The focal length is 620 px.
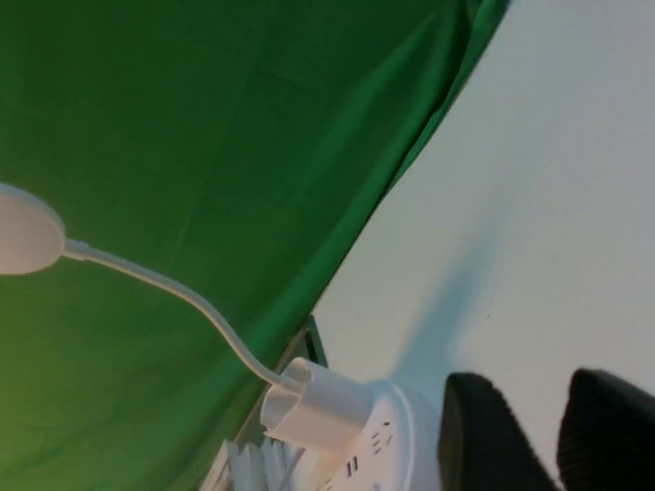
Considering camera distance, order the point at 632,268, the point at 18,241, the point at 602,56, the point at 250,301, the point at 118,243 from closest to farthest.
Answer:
1. the point at 632,268
2. the point at 18,241
3. the point at 602,56
4. the point at 118,243
5. the point at 250,301

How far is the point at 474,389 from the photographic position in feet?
0.335

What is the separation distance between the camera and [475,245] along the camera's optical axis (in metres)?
0.479

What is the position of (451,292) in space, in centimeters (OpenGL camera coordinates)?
(9.5, -3.7, -48.0)

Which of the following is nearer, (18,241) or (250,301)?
(18,241)

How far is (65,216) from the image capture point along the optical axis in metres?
0.638

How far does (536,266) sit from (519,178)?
8.6 centimetres

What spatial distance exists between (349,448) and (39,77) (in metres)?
0.437

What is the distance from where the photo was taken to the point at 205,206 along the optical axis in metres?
0.652

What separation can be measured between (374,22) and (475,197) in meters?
0.208

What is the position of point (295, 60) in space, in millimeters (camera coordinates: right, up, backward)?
(-31, 178, -599)

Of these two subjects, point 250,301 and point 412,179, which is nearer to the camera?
point 412,179

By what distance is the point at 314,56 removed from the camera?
60.0 centimetres

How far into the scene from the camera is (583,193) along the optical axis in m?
0.396

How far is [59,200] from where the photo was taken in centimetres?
62.9

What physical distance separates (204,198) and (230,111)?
0.097 m

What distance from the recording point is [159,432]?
2.553 ft

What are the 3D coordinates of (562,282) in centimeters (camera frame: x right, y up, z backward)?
(14.0, -2.2, -37.8)

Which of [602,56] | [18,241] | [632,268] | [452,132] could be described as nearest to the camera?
[632,268]

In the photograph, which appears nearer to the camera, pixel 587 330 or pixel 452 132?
pixel 587 330

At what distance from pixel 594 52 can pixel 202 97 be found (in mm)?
345

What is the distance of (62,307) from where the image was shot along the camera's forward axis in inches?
26.92

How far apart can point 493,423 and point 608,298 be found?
0.278m
